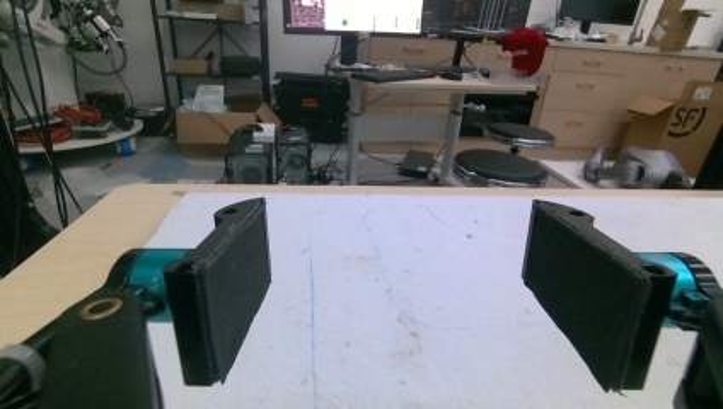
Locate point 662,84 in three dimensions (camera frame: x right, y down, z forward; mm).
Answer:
(2264, -904, 2766)

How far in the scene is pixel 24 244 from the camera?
88.1 cm

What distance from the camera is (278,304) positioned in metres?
0.24

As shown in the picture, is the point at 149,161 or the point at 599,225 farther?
the point at 149,161

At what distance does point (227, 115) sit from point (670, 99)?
3.12 meters

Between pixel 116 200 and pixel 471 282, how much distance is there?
0.38 metres

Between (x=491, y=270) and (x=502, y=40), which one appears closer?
(x=491, y=270)

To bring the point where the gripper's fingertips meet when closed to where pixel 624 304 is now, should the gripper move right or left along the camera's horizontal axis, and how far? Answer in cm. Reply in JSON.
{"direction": "right", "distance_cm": 4.0}

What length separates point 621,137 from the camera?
9.520 feet

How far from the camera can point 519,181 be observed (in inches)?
47.04

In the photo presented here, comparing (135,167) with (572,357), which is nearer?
(572,357)

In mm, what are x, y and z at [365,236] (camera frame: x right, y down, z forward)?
(3, 28, 329)

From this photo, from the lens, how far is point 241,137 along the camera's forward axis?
1.57 m

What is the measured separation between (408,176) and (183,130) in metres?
1.45

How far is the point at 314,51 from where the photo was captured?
2.94 m

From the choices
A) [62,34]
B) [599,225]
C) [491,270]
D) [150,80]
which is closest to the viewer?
[491,270]

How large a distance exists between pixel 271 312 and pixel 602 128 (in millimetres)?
3322

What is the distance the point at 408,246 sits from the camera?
317mm

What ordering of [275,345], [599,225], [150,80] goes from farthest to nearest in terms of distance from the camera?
[150,80]
[599,225]
[275,345]

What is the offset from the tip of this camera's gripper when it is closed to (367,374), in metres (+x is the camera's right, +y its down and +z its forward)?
(-0.007, 0.083, 0.082)

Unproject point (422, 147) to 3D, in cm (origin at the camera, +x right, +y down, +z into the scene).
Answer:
(44.0, -41.7, 272.0)

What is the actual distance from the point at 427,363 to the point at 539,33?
1708mm

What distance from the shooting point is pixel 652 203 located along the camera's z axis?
442 millimetres

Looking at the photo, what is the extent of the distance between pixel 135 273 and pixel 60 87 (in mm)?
2956

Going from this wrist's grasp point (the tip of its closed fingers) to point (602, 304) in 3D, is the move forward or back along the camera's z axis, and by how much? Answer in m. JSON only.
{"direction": "back", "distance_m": 0.039}

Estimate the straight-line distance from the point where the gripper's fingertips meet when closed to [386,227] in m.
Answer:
0.23

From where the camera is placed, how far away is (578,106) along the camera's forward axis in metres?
2.77
